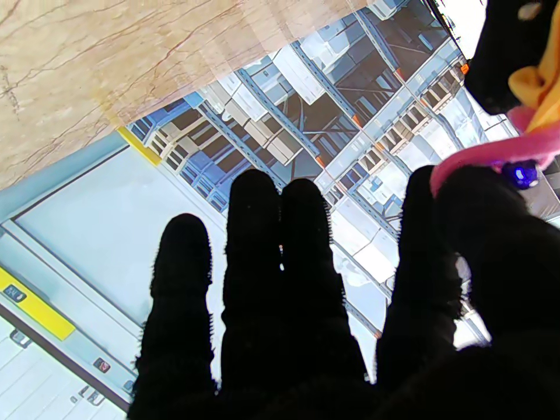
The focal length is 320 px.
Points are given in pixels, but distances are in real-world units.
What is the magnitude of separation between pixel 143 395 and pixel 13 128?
289 mm

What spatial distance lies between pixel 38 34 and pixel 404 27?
2.842ft

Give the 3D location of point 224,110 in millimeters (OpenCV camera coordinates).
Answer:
(-88, -161, 529)

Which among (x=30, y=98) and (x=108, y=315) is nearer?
(x=30, y=98)

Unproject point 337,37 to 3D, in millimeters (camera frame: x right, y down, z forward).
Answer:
(128, -382, 690)

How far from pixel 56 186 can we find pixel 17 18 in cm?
27.0

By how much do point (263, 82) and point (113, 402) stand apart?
1.684 ft

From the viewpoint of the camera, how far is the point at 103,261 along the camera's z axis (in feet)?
1.36

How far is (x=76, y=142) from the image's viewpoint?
15.54 inches

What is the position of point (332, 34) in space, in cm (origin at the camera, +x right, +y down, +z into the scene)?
(11.6, -38.4, 68.4)

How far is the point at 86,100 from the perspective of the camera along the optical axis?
320 millimetres

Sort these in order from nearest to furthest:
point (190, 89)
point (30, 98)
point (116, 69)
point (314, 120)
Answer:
point (30, 98)
point (116, 69)
point (190, 89)
point (314, 120)

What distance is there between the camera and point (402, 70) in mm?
765

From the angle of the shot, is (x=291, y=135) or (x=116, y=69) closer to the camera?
(x=116, y=69)

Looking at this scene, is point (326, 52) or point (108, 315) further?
point (326, 52)

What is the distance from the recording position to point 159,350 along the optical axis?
10.3cm

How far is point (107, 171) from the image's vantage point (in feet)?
1.45

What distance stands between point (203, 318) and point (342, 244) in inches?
18.26

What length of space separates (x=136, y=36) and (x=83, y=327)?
0.32 meters

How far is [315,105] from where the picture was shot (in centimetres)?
61.1

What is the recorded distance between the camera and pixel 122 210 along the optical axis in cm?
43.6

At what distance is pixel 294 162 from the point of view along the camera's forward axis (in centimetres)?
55.8

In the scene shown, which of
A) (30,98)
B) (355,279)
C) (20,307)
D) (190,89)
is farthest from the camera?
(355,279)
